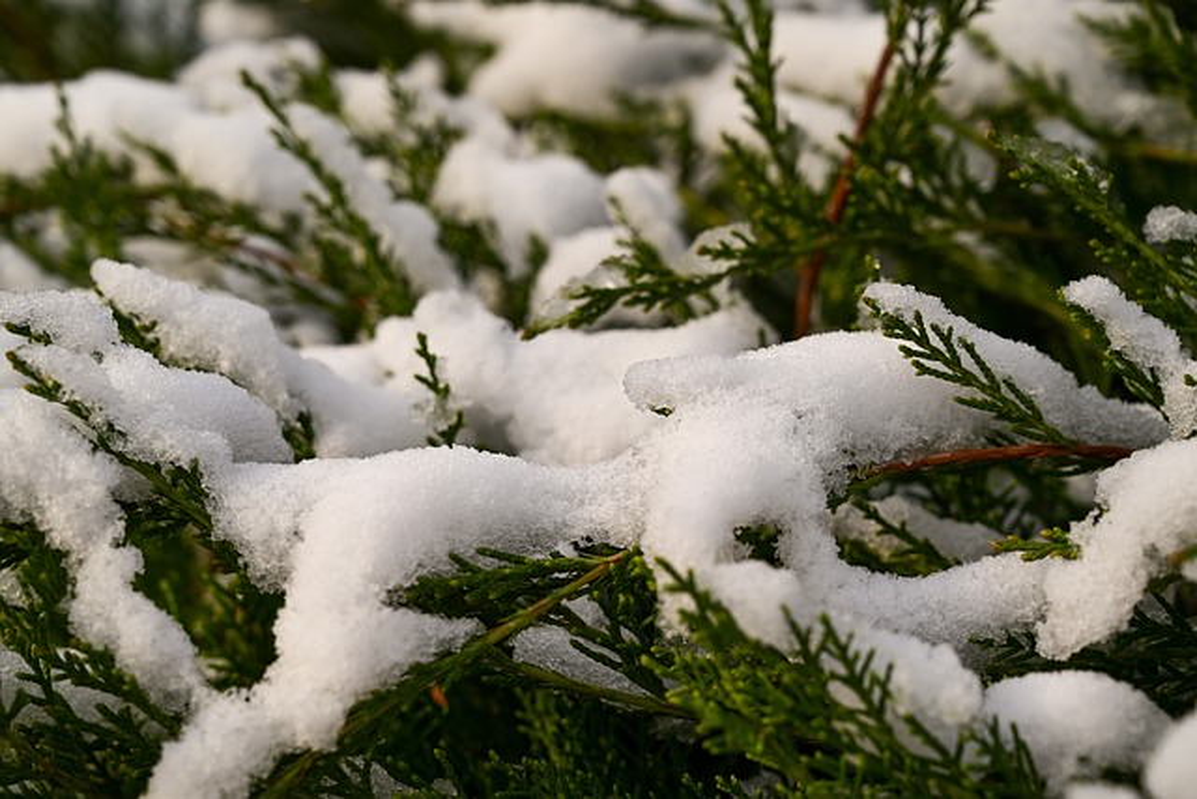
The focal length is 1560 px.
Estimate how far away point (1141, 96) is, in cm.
48.2
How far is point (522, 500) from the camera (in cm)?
31.9
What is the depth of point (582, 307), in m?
0.366
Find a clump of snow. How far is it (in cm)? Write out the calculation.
Pixel: (260, 362)
Endpoints: (96, 268), (418, 444)
Size in the image = sqrt((418 - 96)**2 + (444 - 268)**2) = 367 px
True size ~ 8.4 cm
Depth = focal length * true size / size in the image = 1560 * 8.4 / 367 = 35.7 cm
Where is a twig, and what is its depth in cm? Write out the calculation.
Pixel: (838, 195)
Endpoints: (793, 334), (891, 38)
Size in the image = sqrt((891 - 793)**2 + (334 - 38)**2) = 312 px
True size ~ 7.9 cm
Depth = focal length * true size / size in the image = 1560 * 7.9 / 312 = 39.5 cm
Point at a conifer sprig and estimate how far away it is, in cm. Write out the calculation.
Pixel: (345, 229)
Endpoints: (247, 73), (391, 315)
Size in the image = sqrt((391 - 247)**2 + (315 - 73)**2) = 282 px
True size ~ 7.6 cm
Depth = focal length * true size / size in the image = 1560 * 7.6 / 282 = 42.0 cm
